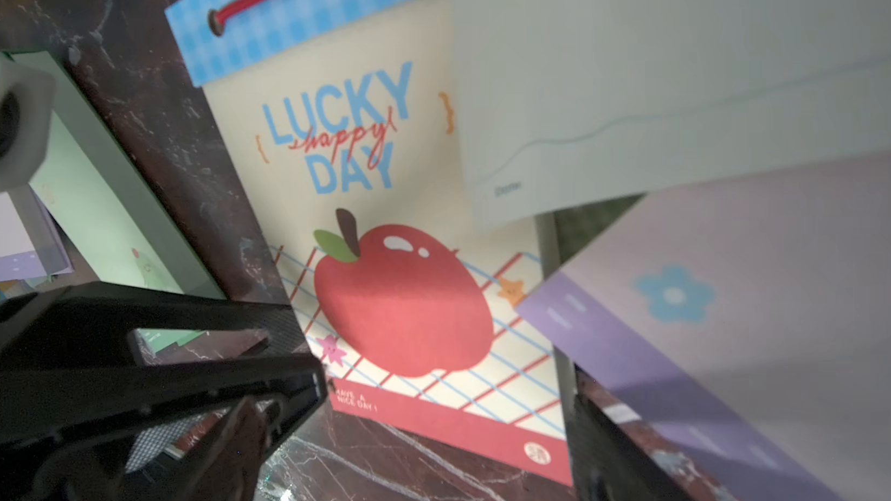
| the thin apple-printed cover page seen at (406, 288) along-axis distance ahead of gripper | 0.9 inches |
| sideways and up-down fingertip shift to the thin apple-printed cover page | left by 0.1 inches / up by 0.8 inches |
